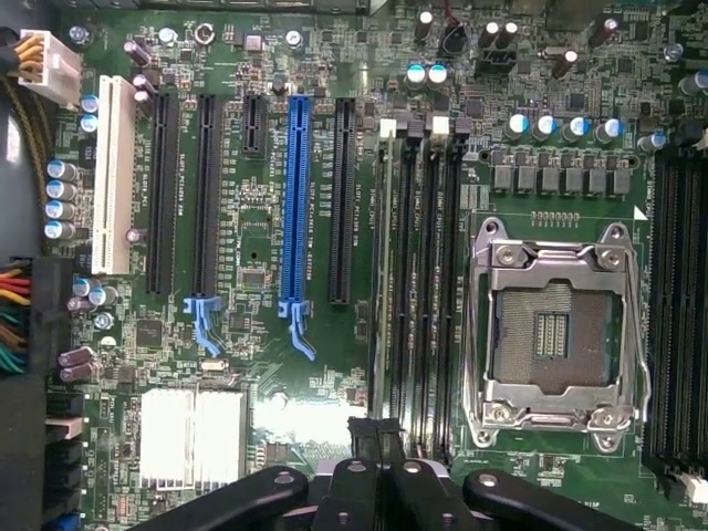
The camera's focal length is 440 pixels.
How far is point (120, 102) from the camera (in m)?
0.186
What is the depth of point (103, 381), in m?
0.201
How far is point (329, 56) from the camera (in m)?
0.198
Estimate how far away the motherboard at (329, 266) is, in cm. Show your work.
Physical size: about 27.6 cm
Opposite edges: (75, 266), (689, 266)
Size in the image = 689 - 75 = 614 px
Depth = focal length * physical size / size in the image = 440 * 27.6 / 614 = 19.8 cm
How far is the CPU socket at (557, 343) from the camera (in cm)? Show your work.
Physical size: about 8.3 cm
Opposite edges: (555, 430), (561, 242)
Size in the image = sqrt((561 - 555)^2 + (430 - 242)^2) = 188 px
Depth = focal length * physical size / size in the image = 440 * 8.3 / 188 = 19.4 cm
